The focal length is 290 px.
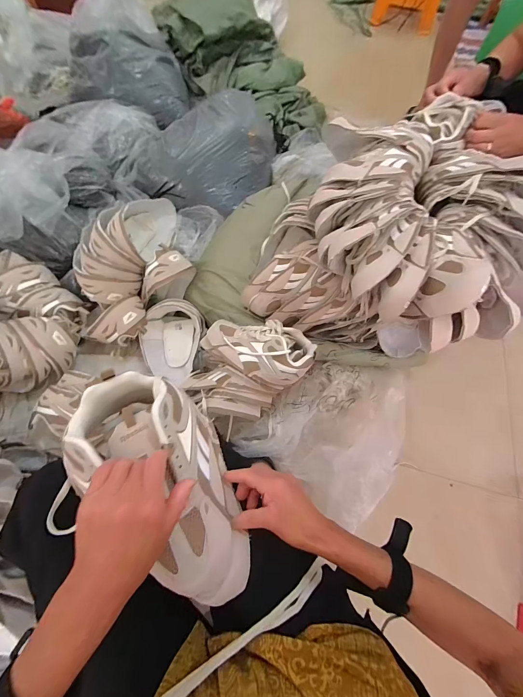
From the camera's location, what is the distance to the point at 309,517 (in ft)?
1.054

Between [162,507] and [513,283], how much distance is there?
0.671 meters

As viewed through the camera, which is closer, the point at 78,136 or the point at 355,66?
the point at 78,136

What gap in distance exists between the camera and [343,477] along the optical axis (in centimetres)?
64.2

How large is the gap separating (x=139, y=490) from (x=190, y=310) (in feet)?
1.943

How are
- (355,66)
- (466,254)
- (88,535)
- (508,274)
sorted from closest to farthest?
1. (88,535)
2. (466,254)
3. (508,274)
4. (355,66)

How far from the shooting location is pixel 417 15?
1769 millimetres

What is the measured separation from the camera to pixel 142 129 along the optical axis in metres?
1.046

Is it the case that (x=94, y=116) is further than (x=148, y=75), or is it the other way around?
(x=148, y=75)

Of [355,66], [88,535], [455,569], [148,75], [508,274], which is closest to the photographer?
[88,535]

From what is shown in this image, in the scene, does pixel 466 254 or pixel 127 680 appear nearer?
pixel 127 680

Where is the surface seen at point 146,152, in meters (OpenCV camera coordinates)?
(-0.379, -0.650, 0.962)

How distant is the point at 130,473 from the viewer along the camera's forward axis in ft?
0.900

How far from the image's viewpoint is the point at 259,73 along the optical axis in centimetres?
133.5

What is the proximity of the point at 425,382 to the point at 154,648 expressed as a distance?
1065 mm

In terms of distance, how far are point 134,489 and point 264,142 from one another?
1.238 m

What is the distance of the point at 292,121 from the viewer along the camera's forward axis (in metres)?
1.243

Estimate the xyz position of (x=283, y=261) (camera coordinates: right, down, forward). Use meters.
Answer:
(0.051, -0.197, 0.660)

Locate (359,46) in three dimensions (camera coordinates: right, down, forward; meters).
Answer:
(0.582, -1.791, 1.723)

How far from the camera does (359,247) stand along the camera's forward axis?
54.7 centimetres

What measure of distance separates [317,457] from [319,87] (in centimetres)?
177.4

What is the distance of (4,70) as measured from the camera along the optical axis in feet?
4.452

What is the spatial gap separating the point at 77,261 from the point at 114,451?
1.979 feet
